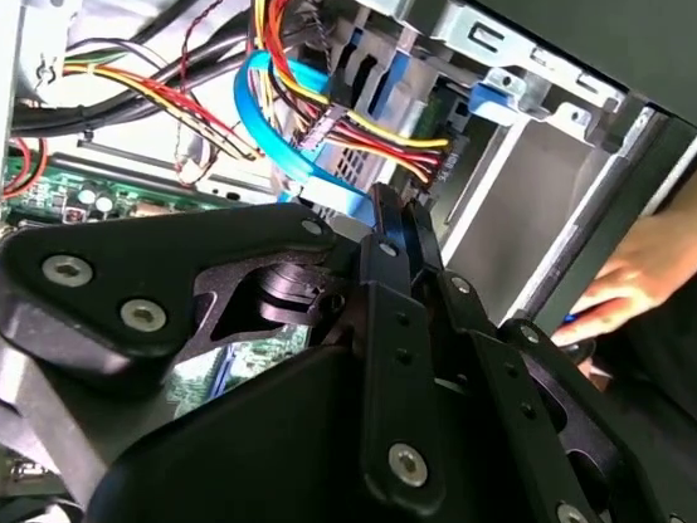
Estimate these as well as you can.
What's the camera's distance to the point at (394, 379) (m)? Around 0.077 m.
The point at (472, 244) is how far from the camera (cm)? It's roughly 28.7 cm from the lens.
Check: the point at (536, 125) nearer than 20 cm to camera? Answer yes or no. no
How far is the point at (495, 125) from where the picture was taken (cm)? It's roughly 18.1 cm from the lens.
